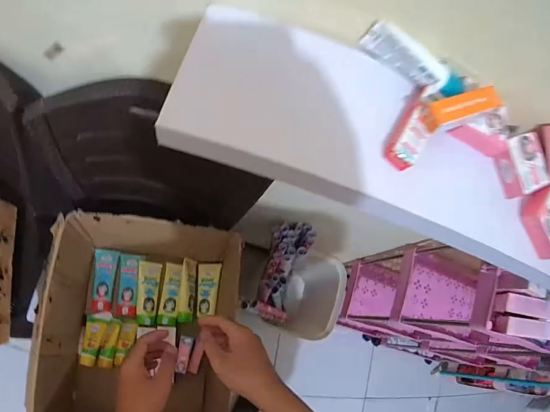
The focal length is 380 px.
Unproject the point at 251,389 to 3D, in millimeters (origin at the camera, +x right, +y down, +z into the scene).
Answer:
(-23, 217, 410)

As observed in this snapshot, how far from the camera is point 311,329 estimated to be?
3.598 ft

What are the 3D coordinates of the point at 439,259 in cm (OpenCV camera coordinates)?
(42.6, 12.9, 90.2)

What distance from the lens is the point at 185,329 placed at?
2.529 ft

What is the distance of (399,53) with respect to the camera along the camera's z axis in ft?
1.104

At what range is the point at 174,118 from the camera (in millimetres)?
305

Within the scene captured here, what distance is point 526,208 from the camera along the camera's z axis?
35.0 cm

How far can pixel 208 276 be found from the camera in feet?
2.763

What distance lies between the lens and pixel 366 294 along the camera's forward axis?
3.649ft

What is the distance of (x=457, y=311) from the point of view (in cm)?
89.5

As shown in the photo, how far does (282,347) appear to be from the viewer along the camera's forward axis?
4.151ft
